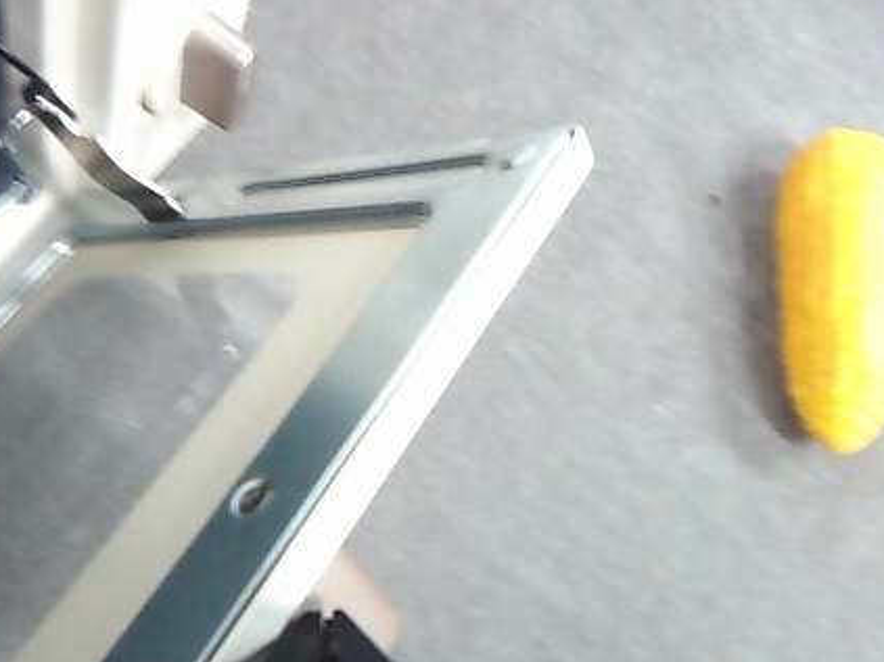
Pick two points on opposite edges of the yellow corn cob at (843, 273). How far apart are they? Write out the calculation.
Physical size ≈ 13.0 cm
Edges: (840, 128), (848, 453)
Apparent size = √((848 − 840)² + (453 − 128)²) = 325 px
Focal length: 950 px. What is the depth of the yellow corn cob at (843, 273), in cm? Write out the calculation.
Depth = focal length × physical size / apparent size = 950 × 13.0 / 325 = 38.0 cm
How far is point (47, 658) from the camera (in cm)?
15.1
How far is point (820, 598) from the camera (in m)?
0.344
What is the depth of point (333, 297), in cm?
17.0
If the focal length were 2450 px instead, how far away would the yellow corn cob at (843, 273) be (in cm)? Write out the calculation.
Depth = focal length × physical size / apparent size = 2450 × 13.0 / 325 = 98.0 cm
